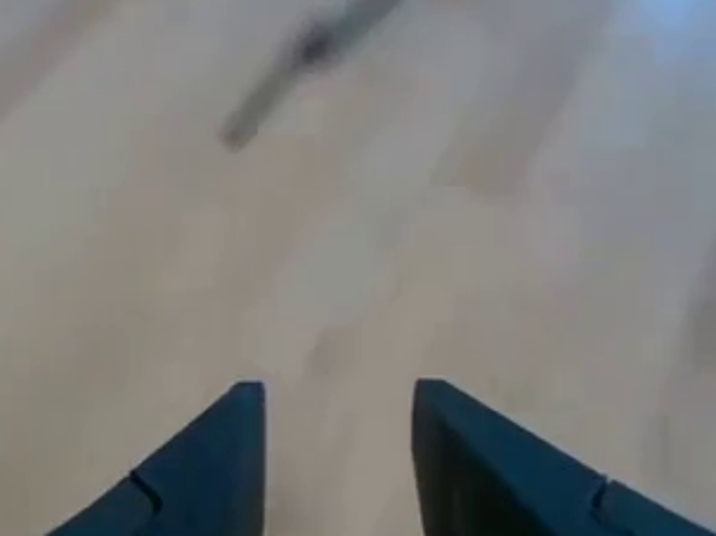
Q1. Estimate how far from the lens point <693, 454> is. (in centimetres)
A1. 33.9

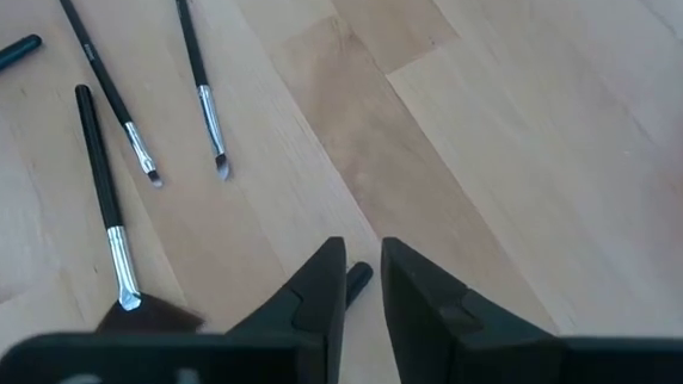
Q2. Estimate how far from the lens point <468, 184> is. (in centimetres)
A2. 19.1

